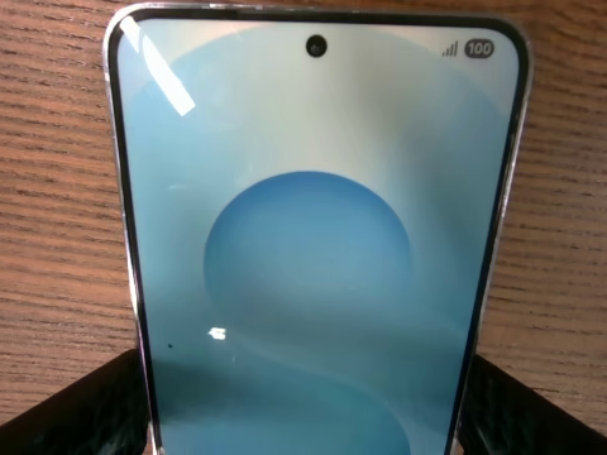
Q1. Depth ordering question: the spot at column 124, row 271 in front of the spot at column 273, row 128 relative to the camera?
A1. No

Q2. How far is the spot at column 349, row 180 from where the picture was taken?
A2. 2.8 inches

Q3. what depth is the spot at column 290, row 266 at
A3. 3.0 inches

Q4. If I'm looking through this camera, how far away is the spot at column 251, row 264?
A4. 3.0 inches

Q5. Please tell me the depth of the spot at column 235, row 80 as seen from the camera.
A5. 2.6 inches

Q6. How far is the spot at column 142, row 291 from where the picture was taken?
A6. 3.1 inches

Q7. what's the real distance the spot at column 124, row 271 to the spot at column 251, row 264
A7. 1.3 inches

